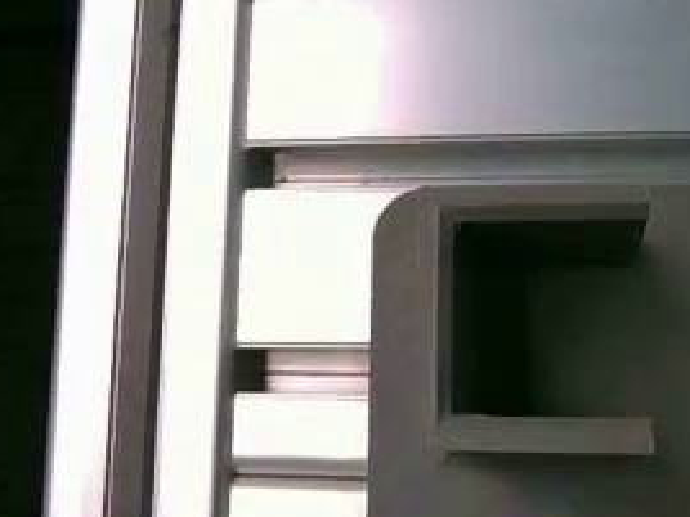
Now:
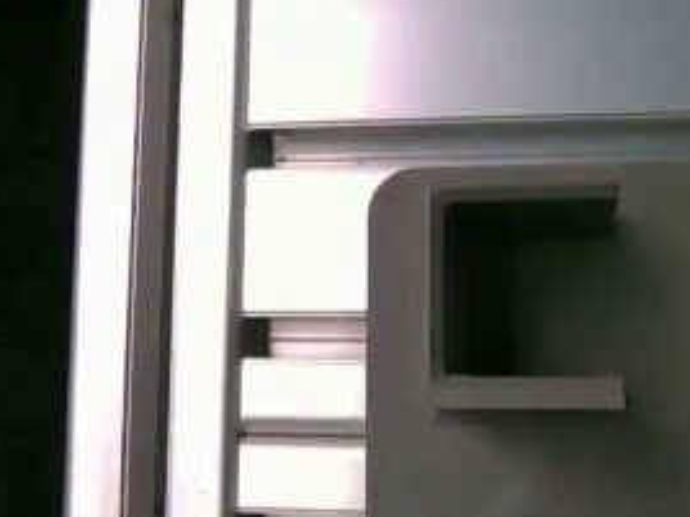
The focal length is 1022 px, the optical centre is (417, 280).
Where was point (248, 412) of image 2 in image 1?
[241, 452]
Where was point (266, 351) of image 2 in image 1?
[262, 385]
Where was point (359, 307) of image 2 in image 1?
[362, 338]
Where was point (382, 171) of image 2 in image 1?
[389, 191]
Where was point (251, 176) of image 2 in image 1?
[248, 197]
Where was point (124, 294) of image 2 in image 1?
[111, 322]
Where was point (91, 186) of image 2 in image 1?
[78, 206]
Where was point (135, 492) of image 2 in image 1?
out of view
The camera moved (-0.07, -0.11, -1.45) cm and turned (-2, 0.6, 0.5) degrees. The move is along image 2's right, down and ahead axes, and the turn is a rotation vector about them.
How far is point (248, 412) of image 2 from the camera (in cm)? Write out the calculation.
Same point in image 1: (241, 452)
Lens distortion: small
With the camera's turn undone = (241, 452) rotated by (2, -0.6, -0.5) degrees = (232, 417)
Parallax in x = 232 - 248 = -16 px
Pixels from centre = 232 - 417 = -185 px
Depth = (focal length × move right - pixels from centre × move ahead) / parallax = (1022 × (-0.07) - (-185) × (-1.45)) / (-16) = (-71.54 - 268.25) / (-16) = -339.79 / (-16) = 21.2 cm
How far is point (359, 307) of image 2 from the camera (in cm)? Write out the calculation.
Same point in image 1: (362, 338)
Lens distortion: small
With the camera's turn undone = (362, 338) rotated by (2, -0.6, -0.5) degrees = (352, 303)
Parallax in x = 352 - 359 = -7 px, too small to triangulate
Depth by eye ≈ 20.2 cm
